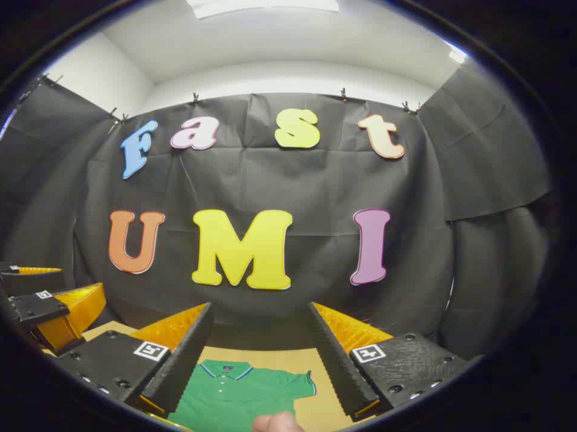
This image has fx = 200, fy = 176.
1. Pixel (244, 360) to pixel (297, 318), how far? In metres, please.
0.291 m.
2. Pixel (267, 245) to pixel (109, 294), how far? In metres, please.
0.781 m.
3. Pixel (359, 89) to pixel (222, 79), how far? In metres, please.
1.224 m.
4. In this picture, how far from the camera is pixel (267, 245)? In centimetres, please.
64.0 cm.
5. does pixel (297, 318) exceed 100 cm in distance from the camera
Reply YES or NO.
NO.
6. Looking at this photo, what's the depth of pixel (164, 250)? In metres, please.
0.595 m.
